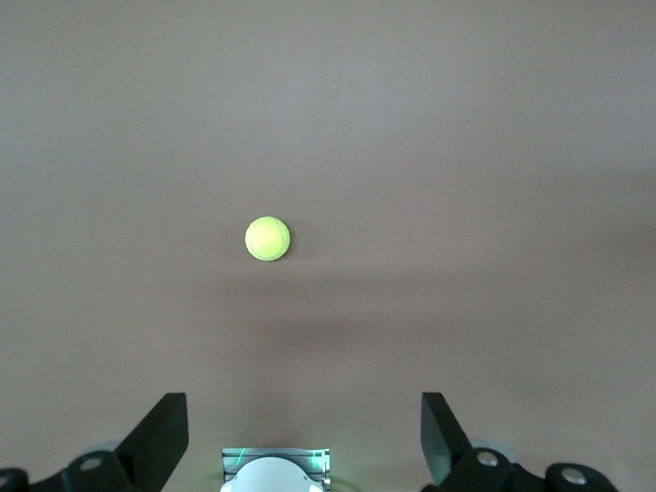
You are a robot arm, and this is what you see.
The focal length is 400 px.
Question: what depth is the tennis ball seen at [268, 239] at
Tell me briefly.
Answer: It's 23.0 inches away.

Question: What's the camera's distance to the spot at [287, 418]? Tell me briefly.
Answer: Maybe 27.3 inches.

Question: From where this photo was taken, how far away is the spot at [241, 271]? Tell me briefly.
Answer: That's 25.3 inches.

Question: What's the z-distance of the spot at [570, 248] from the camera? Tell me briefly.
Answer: Around 24.7 inches.

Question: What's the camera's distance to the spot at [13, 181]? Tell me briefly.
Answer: It's 24.3 inches away.

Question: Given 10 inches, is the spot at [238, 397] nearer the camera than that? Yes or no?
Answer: no

